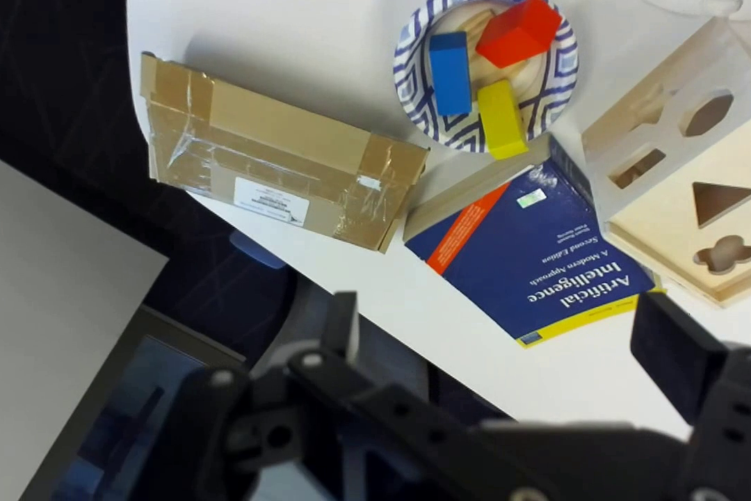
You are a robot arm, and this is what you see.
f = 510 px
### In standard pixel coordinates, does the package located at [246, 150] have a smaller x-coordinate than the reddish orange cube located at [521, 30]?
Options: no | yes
yes

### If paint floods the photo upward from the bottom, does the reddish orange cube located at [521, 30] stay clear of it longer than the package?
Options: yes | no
yes

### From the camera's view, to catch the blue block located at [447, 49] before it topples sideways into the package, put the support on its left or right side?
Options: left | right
left

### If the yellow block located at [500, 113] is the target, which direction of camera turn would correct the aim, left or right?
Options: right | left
right

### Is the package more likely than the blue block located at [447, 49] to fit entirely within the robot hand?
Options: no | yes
no

